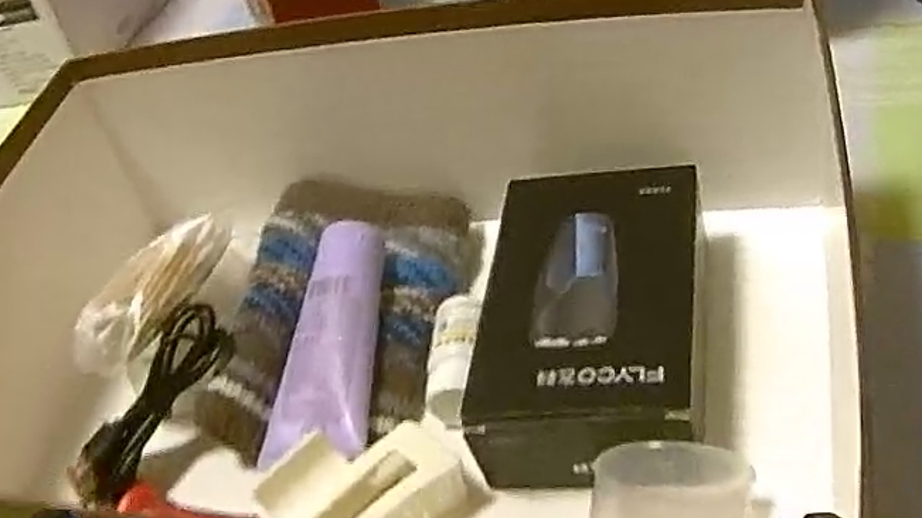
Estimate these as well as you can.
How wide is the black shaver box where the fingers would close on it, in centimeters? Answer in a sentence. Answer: It's about 8.0 centimeters across.
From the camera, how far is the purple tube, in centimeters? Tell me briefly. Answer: Roughly 40.0 centimeters from the viewpoint.
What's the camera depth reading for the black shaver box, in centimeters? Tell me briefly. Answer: Roughly 35.7 centimeters.
